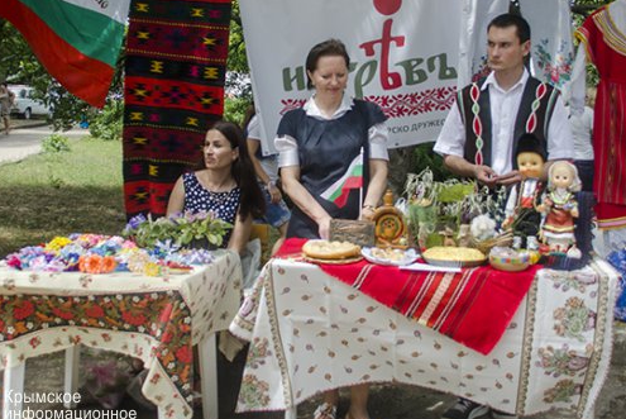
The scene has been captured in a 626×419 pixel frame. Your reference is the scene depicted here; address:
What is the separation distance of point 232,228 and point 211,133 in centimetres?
47

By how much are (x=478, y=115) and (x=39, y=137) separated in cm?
2012

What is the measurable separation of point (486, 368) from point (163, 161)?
2562 mm

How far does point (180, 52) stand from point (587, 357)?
9.79 feet

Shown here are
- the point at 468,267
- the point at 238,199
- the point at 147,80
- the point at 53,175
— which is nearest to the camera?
the point at 468,267

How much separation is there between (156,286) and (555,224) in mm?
1567

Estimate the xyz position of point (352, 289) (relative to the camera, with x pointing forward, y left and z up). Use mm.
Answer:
(3119, -157, -318)

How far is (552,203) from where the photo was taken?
299 centimetres

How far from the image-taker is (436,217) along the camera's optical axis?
128 inches

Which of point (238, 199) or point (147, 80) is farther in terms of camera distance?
point (147, 80)

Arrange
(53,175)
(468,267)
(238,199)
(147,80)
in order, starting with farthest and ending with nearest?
1. (53,175)
2. (147,80)
3. (238,199)
4. (468,267)

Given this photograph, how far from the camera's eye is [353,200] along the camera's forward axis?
3505 millimetres

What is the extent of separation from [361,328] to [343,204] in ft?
1.97

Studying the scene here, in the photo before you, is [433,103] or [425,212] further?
[433,103]

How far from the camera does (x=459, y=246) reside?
3.16m

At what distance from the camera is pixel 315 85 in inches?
137

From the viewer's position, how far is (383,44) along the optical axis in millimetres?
4820

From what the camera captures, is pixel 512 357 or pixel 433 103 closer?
pixel 512 357

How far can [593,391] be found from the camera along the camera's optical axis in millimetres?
2998

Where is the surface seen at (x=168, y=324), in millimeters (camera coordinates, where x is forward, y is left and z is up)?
(2965, 543, -433)

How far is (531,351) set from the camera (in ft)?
9.87

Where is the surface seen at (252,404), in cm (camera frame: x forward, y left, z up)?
(323, 25, -80)

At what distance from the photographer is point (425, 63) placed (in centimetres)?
485
